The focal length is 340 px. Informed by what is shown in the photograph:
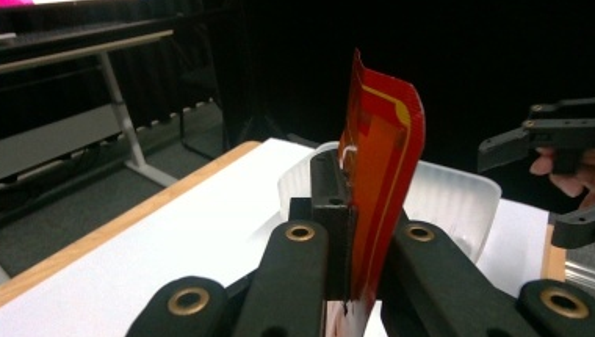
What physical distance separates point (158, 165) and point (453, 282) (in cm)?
210.7

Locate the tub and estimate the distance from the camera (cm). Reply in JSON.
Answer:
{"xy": [453, 204], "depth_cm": 42.5}

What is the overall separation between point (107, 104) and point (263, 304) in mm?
1940

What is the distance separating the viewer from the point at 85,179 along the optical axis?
1918mm

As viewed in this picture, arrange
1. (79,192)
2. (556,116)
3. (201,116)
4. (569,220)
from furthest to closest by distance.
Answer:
(201,116) > (79,192) > (556,116) > (569,220)

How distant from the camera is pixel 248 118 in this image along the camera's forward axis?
1.709 metres

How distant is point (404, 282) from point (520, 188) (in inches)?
39.40

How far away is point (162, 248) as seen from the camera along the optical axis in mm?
466

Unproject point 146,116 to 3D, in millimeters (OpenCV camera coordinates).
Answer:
(-1055, -361, 2406)

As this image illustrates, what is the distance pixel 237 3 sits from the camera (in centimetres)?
139.2

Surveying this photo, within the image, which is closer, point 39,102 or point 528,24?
point 528,24

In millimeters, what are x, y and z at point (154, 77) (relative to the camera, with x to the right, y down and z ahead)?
(-980, -622, 2353)

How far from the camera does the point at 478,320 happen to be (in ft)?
0.164

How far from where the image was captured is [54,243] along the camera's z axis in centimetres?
148.4

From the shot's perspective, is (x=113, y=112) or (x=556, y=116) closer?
(x=556, y=116)

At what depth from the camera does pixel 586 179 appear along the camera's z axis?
0.906 ft

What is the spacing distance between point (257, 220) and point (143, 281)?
6.52 inches

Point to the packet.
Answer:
(384, 144)

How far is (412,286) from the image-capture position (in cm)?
6.2
